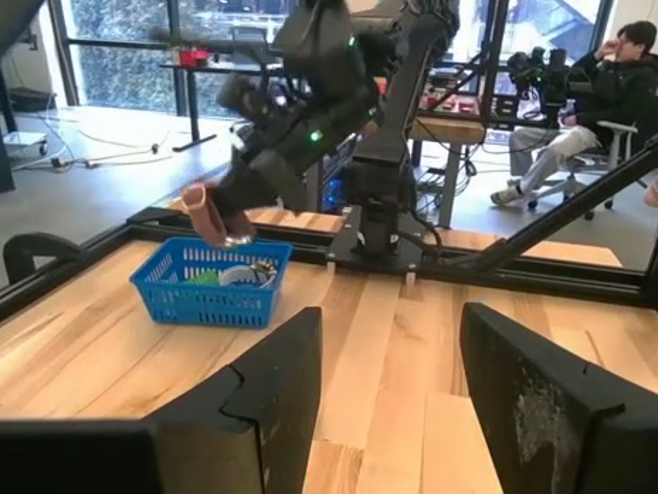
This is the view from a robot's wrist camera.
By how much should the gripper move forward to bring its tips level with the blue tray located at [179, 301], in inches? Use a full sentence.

Counting only the direction the gripper points, the blue tray located at [179, 301] is ahead of the jaw tips by 13.2in.

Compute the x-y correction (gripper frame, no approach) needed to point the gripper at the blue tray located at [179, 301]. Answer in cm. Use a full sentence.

The in-plane displacement from the gripper axis to the blue tray located at [179, 301] amounts to 19.5cm to the left and 16.7cm down.

